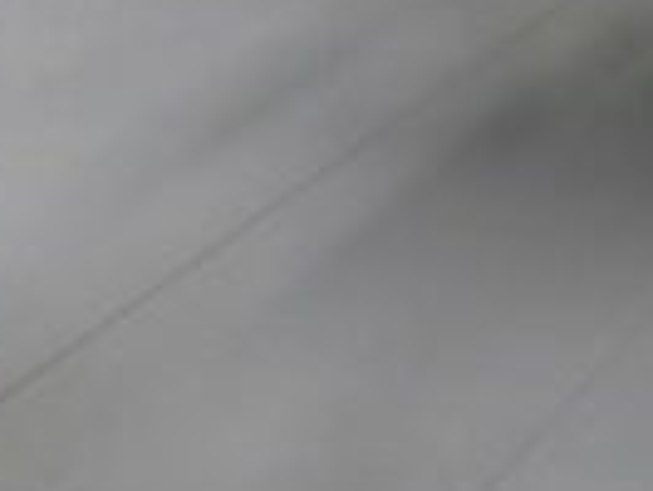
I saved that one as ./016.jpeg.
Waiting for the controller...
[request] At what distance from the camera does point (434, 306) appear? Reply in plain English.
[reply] I'd estimate 26.5 centimetres.
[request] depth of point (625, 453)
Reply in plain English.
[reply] Somewhere near 23.9 centimetres.
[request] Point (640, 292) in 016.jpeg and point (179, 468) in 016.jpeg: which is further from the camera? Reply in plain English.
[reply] Point (640, 292) in 016.jpeg is the farther one.
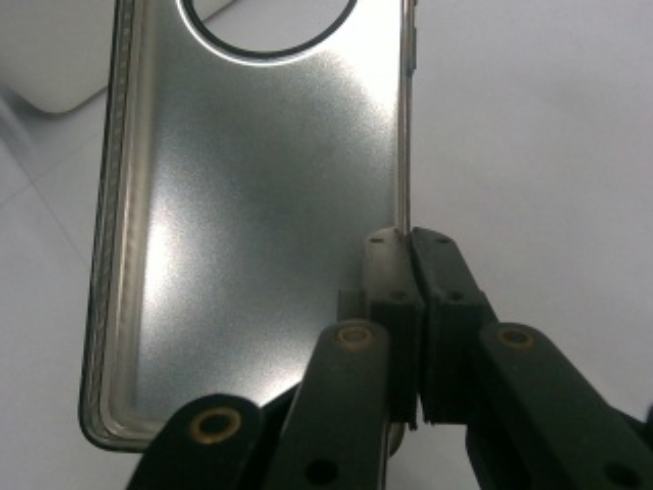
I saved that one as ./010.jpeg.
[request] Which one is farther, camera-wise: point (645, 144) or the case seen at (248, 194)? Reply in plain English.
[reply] I think point (645, 144).
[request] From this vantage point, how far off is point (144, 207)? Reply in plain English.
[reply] The camera is 10.4 centimetres from point (144, 207).
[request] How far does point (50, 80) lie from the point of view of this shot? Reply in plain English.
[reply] Its depth is about 27.3 centimetres.
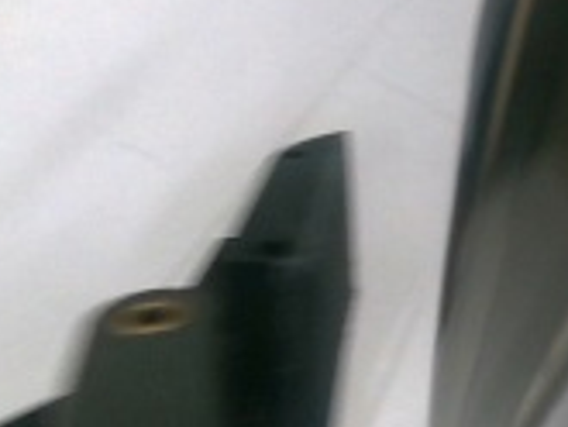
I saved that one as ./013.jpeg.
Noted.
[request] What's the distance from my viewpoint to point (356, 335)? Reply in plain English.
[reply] Its depth is about 24.1 centimetres.
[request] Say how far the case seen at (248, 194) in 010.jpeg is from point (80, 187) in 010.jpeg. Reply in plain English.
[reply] 20.9 centimetres or so.
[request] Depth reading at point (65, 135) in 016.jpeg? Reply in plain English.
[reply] I'd estimate 29.6 centimetres.
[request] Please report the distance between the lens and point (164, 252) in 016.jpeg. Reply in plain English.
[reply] Depth: 27.1 centimetres.
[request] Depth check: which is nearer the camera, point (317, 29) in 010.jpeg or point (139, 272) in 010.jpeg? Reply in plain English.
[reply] The nearer one is point (139, 272) in 010.jpeg.
